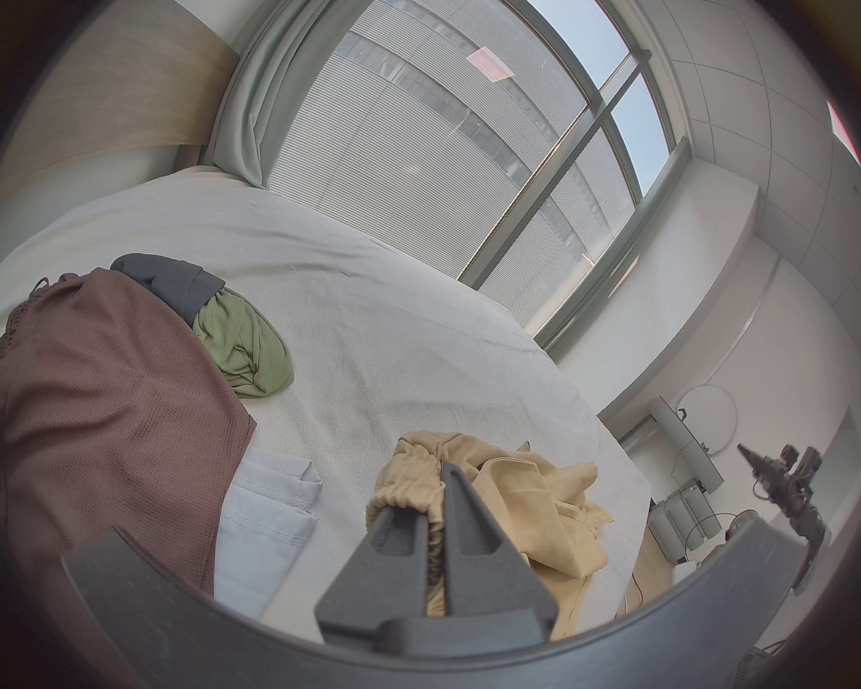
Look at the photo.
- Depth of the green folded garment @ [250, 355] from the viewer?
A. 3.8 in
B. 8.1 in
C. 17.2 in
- B
